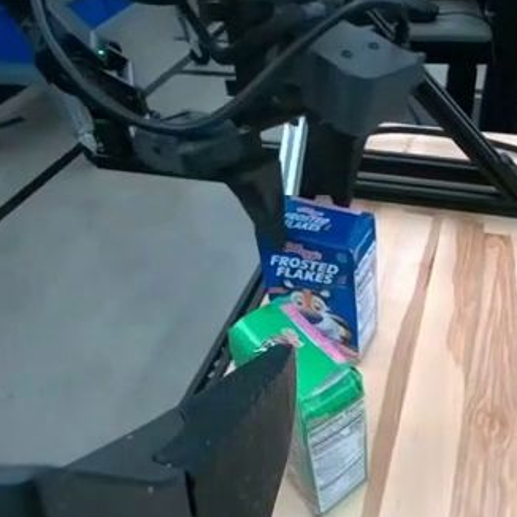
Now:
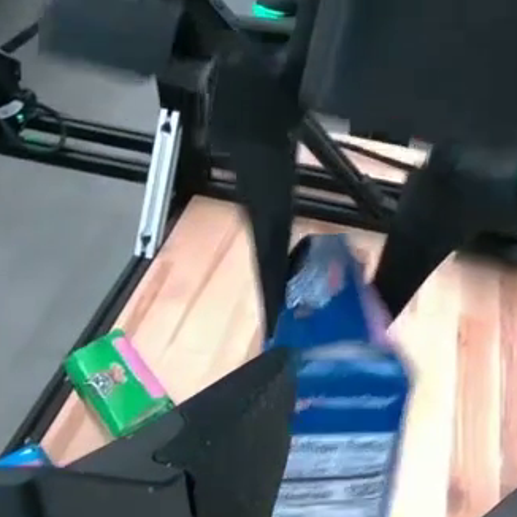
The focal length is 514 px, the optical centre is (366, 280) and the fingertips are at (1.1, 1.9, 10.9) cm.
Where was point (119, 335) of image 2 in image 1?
[285, 302]
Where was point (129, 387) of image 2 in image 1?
[307, 352]
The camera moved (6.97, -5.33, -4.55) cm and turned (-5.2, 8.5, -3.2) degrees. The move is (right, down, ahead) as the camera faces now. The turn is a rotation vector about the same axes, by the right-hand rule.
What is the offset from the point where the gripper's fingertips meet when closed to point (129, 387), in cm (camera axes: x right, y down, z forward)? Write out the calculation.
Same point in image 1: (307, 352)
Lens distortion: small
Without the rotation = (307, 352) rotated by (5.2, -8.5, 3.2) degrees = (226, 301)
Shift in x = 226 - 129 = 97 px
Pixels from centre = 226 - 366 = -140 px
Depth = (focal length · move right - pixels from centre · move ahead) / shift = (514 · 6.97 - (-140) · (-4.55)) / 97 = (3582.58 - 637) / 97 = 2945.58 / 97 = 30.4 cm
Right of the camera ≈ -14.1 cm
Down from the camera ≈ 6.4 cm
Offset = (right, down, depth) - fingertips = (-14.1, 6.4, 30.4) - (1.1, 1.9, 10.9) = (-15.2, 4.5, 19.5) cm
If I closed now, would that point be between the fingertips? no
